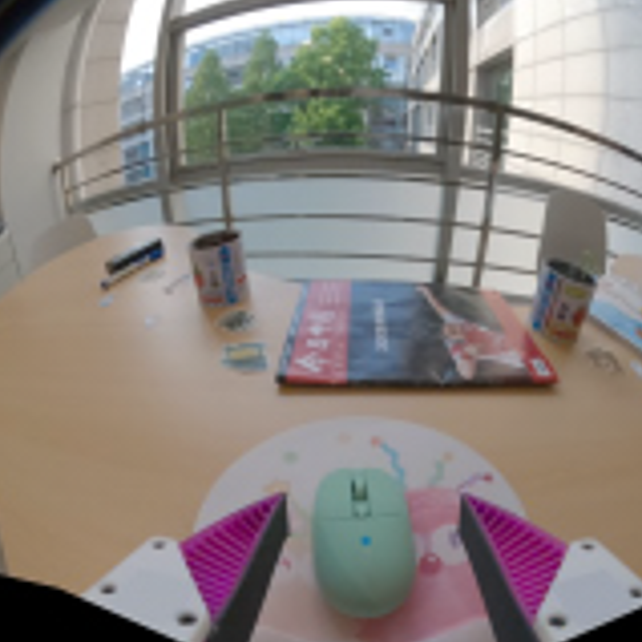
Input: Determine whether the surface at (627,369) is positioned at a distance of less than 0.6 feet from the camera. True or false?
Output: false
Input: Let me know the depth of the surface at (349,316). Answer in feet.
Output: approximately 1.3 feet
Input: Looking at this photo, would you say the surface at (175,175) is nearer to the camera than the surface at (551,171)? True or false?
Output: false
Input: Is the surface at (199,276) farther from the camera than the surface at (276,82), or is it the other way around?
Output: the surface at (276,82)
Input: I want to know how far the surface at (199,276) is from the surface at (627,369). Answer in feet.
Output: approximately 1.8 feet
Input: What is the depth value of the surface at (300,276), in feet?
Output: approximately 6.4 feet
